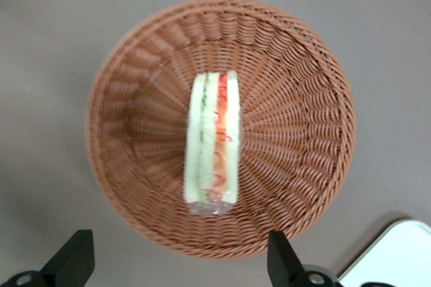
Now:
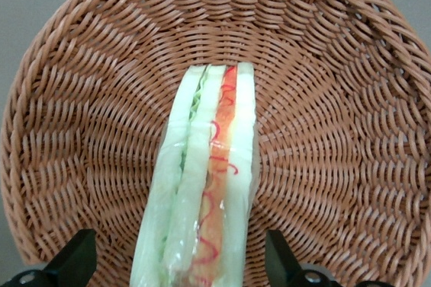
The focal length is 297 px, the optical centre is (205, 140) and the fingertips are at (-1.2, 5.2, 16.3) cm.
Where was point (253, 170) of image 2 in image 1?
[240, 137]
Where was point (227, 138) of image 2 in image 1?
[224, 121]
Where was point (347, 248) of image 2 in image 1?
[301, 178]
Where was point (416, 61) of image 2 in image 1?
[331, 67]
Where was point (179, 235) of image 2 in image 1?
[206, 173]
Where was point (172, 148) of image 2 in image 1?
[194, 130]
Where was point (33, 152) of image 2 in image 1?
[104, 136]
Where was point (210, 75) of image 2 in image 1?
[210, 81]
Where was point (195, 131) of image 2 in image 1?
[206, 118]
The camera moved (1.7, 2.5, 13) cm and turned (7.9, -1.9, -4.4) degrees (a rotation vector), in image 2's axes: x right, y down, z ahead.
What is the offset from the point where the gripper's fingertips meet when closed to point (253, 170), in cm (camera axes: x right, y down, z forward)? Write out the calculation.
In image 1: (240, 137)
Lens distortion: small, but there's too little parallax to triangulate reliably
Estimated depth ≈ 16.2 cm
Right of the camera = (x - centre x) * depth / focal length = (253 - 205) * 16.2 / 297 = 2.6 cm
Down from the camera = (y - centre y) * depth / focal length = (170 - 140) * 16.2 / 297 = 1.6 cm
Offset = (right, down, depth) - fingertips = (2.6, 1.6, 16.2) - (-1.2, 5.2, 16.3) = (3.8, -3.6, -0.1) cm
Between the fingers? no
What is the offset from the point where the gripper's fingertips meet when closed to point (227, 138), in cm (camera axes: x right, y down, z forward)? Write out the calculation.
In image 1: (224, 121)
Lens distortion: small
Without the rotation = (224, 121) rotated by (-7.9, 1.9, 4.4) degrees = (234, 164)
Parallax in y = 164 - 138 = 26 px
Pixels from centre = 164 - 140 = 24 px
Depth = (focal length * move down - pixels from centre * move ahead) / parallax = (297 * 2.5 - 24 * 13) / 26 = (742.5 - 312) / 26 = 430.5 / 26 = 16.6 cm
Right of the camera = (x - centre x) * depth / focal length = (227 - 205) * 16.6 / 297 = 1.2 cm
Down from the camera = (y - centre y) * depth / focal length = (138 - 140) * 16.6 / 297 = -0.1 cm
Offset = (right, down, depth) - fingertips = (1.2, -0.1, 16.6) - (-1.2, 5.2, 16.3) = (2.4, -5.3, 0.3) cm
Between the fingers? no
